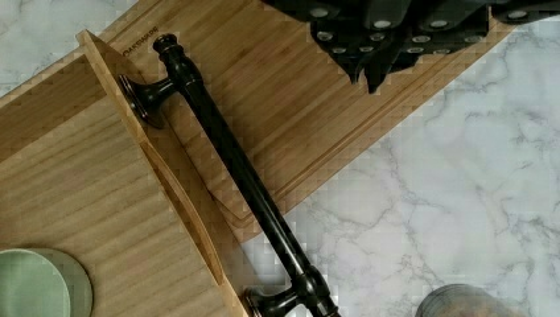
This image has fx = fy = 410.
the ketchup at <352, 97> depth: not visible
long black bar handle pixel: <231, 159>
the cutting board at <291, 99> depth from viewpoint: 44.4cm
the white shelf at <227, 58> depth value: not in view
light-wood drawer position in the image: <73, 178>
